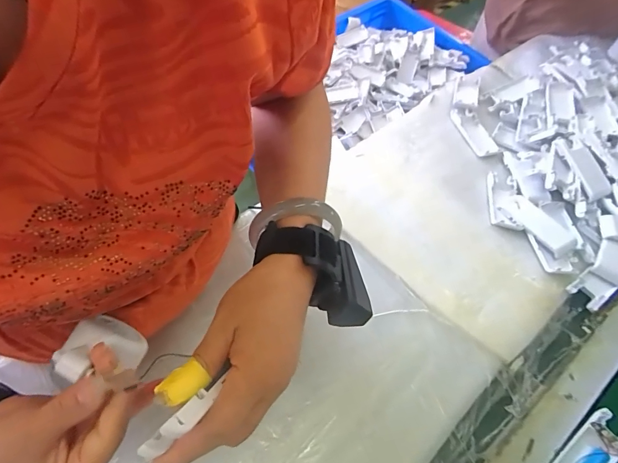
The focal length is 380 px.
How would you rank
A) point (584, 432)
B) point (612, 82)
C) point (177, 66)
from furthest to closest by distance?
point (612, 82) > point (584, 432) > point (177, 66)

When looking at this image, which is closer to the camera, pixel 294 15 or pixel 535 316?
pixel 294 15

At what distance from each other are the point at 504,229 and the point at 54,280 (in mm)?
548

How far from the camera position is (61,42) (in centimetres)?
13.8

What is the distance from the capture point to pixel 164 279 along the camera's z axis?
306 millimetres

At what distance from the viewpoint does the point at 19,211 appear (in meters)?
0.175

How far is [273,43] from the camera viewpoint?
202 millimetres

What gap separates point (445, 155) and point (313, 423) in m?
0.463

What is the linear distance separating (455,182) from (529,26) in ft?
1.636

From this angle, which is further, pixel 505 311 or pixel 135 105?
pixel 505 311

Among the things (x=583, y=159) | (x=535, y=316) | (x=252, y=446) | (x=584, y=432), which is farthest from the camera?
(x=583, y=159)

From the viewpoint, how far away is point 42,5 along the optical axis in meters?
0.127

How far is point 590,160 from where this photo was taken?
60.8 cm

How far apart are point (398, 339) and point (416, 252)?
122mm

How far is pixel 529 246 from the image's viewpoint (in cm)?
55.1

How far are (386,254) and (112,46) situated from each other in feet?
1.348

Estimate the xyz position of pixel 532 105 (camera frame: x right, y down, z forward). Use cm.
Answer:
(36.4, -20.5, 67.8)

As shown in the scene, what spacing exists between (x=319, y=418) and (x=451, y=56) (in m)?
0.863

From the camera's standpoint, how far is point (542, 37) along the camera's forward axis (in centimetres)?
87.6

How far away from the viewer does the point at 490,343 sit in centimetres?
46.4

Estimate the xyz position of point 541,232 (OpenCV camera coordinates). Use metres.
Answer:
(0.316, 0.004, 0.554)

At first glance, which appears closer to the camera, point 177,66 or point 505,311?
point 177,66

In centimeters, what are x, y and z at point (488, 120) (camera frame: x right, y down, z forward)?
(29.8, -18.5, 68.5)
